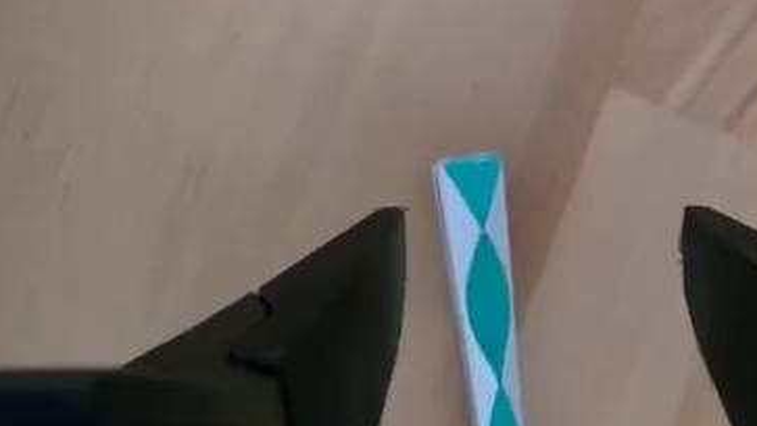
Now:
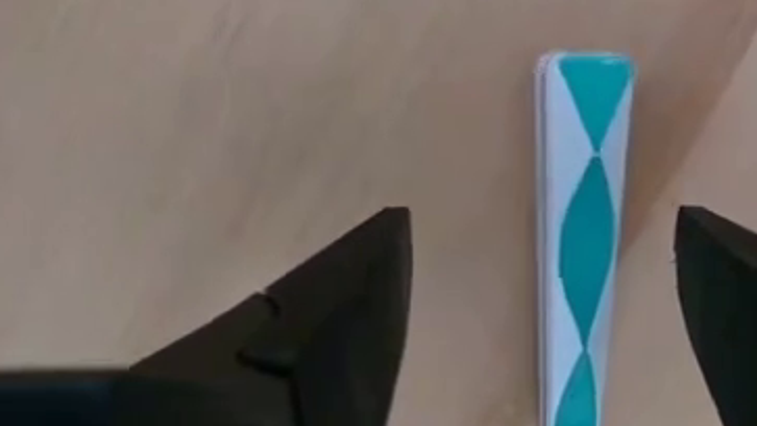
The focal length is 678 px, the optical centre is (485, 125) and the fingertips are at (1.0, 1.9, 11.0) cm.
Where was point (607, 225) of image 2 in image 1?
[502, 286]
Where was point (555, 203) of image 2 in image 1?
[458, 270]
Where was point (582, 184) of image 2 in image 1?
[476, 255]
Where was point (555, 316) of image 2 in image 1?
[473, 361]
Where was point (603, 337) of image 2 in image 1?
[514, 374]
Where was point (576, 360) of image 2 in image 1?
[495, 394]
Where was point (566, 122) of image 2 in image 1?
[457, 209]
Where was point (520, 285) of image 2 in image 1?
[441, 341]
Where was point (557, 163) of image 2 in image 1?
[455, 240]
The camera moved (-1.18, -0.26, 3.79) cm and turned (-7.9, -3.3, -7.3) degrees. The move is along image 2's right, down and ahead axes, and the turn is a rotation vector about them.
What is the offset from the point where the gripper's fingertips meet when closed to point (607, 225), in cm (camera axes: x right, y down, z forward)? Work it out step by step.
Match in image 1: (502, 286)
Lens distortion: small
Corrected for the turn = (502, 286) rotated by (7.9, 3.3, 7.3) degrees = (526, 194)
Parallax in x = 526 - 607 = -81 px
Pixels from centre = 526 - 485 = 41 px
Depth = (focal length * move right - pixels from centre * move ahead) / parallax = (678 * (-1.18) - 41 * 3.79) / (-81) = (-800.04 - 155.39) / (-81) = -955.43 / (-81) = 11.8 cm
Right of the camera = (x - centre x) * depth / focal length = (607 - 485) * 11.8 / 678 = 2.1 cm
Down from the camera = (y - centre y) * depth / focal length = (225 - 125) * 11.8 / 678 = 1.7 cm
From the fingertips = (right, down, depth) - fingertips = (2.1, 1.7, 11.8) - (1.0, 1.9, 11.0) = (1.1, -0.2, 0.8) cm
Between the fingers? maybe
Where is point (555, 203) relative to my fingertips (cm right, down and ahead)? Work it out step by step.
Match in image 1: (458, 270)
Lens distortion: small
Corrected for the turn = (458, 270) rotated by (7.9, 3.3, 7.3) degrees = (485, 173)
Parallax in x = 485 - 555 = -70 px
Pixels from centre = 485 - 485 = 0 px
Depth = (focal length * move right - pixels from centre * move ahead) / parallax = (678 * (-1.18) - 0 * 3.79) / (-70) = (-800.04 - 0) / (-70) = -800.04 / (-70) = 11.4 cm
Right of the camera = (x - centre x) * depth / focal length = (555 - 485) * 11.4 / 678 = 1.2 cm
Down from the camera = (y - centre y) * depth / focal length = (203 - 125) * 11.4 / 678 = 1.3 cm
From the fingertips = (right, down, depth) - fingertips = (1.2, 1.3, 11.4) - (1.0, 1.9, 11.0) = (0.2, -0.6, 0.4) cm
Between the fingers? maybe
